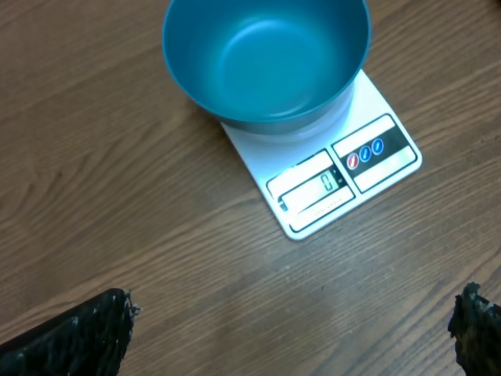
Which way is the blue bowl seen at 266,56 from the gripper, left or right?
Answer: left
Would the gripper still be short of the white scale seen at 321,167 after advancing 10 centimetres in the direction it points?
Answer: yes
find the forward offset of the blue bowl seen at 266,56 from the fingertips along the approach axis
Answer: 28.5 centimetres
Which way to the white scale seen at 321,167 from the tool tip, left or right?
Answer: right
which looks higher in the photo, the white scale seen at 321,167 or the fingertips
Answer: the white scale seen at 321,167
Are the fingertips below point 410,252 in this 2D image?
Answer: yes
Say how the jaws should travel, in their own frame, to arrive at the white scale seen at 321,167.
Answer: right 2.5 centimetres, then down 5.2 centimetres, then forward 22.9 centimetres
